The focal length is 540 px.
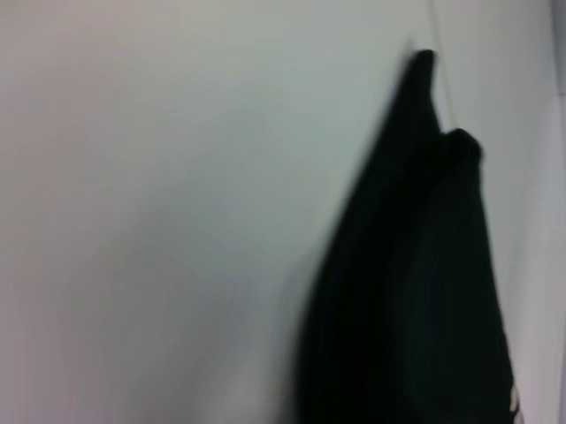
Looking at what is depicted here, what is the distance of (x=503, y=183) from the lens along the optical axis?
49.3 cm

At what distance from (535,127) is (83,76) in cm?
65.4

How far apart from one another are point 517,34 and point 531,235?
0.728ft

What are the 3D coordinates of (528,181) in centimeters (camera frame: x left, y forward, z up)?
(-28.2, 61.1, 3.7)

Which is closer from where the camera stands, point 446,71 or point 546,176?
point 446,71

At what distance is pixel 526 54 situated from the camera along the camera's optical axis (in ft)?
2.01

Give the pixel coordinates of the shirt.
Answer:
(416, 292)

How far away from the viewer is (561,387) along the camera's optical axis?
837mm

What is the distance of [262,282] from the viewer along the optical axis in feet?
0.55

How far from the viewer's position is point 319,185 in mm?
200

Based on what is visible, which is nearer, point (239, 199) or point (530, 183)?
point (239, 199)

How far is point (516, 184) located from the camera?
546 millimetres

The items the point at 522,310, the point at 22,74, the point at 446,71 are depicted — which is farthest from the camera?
the point at 522,310

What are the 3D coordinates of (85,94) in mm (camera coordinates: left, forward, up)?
(40, 112, 25)

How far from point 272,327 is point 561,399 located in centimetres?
85.4

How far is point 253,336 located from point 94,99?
0.276 ft

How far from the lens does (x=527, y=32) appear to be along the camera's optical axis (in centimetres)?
61.9

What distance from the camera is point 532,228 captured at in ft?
2.06
